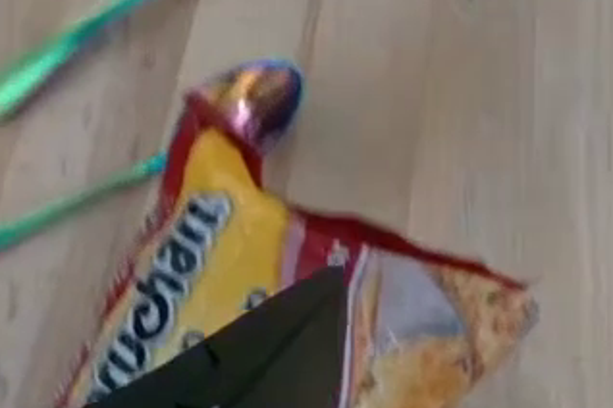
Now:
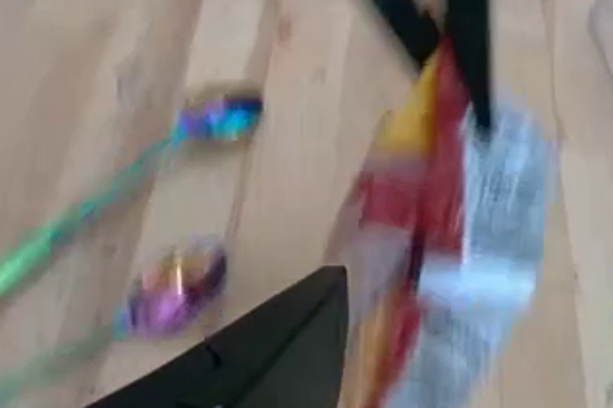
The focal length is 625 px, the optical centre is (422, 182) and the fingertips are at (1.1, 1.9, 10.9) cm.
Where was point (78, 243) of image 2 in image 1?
[106, 51]
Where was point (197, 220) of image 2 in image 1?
[259, 36]
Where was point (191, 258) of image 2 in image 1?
[261, 82]
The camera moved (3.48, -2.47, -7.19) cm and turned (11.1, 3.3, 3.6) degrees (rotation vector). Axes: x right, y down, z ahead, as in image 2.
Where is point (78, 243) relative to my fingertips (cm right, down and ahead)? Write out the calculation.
Same point in image 1: (106, 51)
Lens distortion: small
Without the rotation = (106, 51) rotated by (-11.1, -3.3, -3.6) degrees = (62, 193)
Parallax in y = 193 - 243 = -50 px
Pixels from centre = 193 - 182 = 11 px
Depth = (focal length · move down - pixels from centre · move ahead) / parallax = (625 · (-2.47) - 11 · (-7.19)) / (-50) = (-1543.75 - (-79.09)) / (-50) = -1464.66 / (-50) = 29.3 cm
Right of the camera ≈ -16.4 cm
Down from the camera ≈ 2.9 cm
From the fingertips = (right, down, depth) - fingertips = (-16.4, 2.9, 29.3) - (1.1, 1.9, 10.9) = (-17.5, 1.0, 18.4) cm
Between the fingers? no
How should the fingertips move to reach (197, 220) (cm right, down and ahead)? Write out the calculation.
Same point in image 1: (259, 36)
Lens distortion: small
Without the rotation = (259, 36) rotated by (-11.1, -3.3, -3.6) degrees = (219, 170)
Parallax in y = 170 - 220 = -50 px
Pixels from centre = 170 - 182 = -12 px
Depth = (focal length · move down - pixels from centre · move ahead) / parallax = (625 · (-2.47) - (-12) · (-7.19)) / (-50) = (-1543.75 - 86.28) / (-50) = -1630.03 / (-50) = 32.6 cm
Right of the camera = (x - centre x) · depth / focal length = (197 - 422) · 32.6 / 625 = -11.7 cm
Down from the camera = (y - centre y) · depth / focal length = (220 - 182) · 32.6 / 625 = 2.0 cm
From the fingertips = (right, down, depth) - fingertips = (-11.7, 2.0, 32.6) - (1.1, 1.9, 10.9) = (-12.8, 0.1, 21.7) cm
Between the fingers? no
